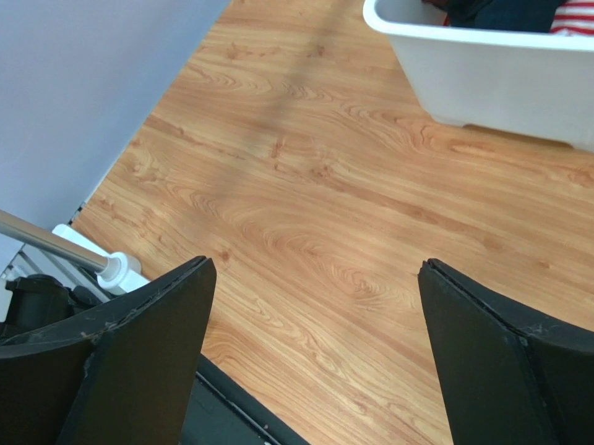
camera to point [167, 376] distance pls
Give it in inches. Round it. 4
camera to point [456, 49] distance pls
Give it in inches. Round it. 13
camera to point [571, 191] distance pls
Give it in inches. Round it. 15
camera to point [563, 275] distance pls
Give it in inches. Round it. 14
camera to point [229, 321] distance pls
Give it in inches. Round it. 20
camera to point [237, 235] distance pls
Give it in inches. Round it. 22
